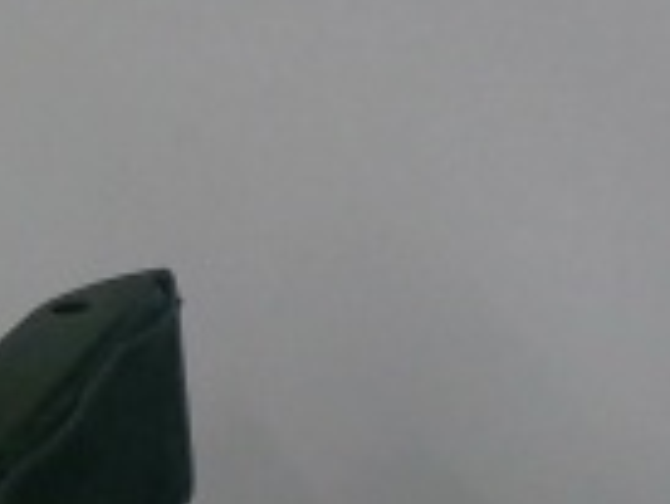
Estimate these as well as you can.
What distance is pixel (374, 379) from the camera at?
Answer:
14.4 cm
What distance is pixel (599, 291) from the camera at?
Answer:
15.8 cm
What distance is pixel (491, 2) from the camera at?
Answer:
19.5 cm
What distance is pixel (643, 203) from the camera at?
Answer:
17.0 cm
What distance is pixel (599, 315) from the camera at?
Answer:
15.5 cm
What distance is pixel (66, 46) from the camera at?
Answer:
17.5 cm
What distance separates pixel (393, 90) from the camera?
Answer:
17.8 cm
